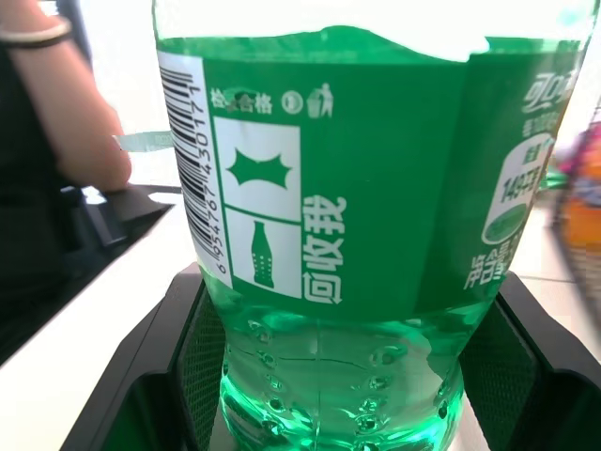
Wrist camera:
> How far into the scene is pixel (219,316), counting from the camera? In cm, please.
It's roughly 7.3 cm from the lens.
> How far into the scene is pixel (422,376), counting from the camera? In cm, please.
It's roughly 6.7 cm from the lens.
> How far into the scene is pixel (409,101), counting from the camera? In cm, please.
It's roughly 4.6 cm from the lens.
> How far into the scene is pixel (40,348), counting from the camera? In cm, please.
It's roughly 23.8 cm from the lens.
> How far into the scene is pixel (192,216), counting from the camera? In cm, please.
It's roughly 6.3 cm from the lens.
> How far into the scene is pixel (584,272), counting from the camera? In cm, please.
It's roughly 28.7 cm from the lens.
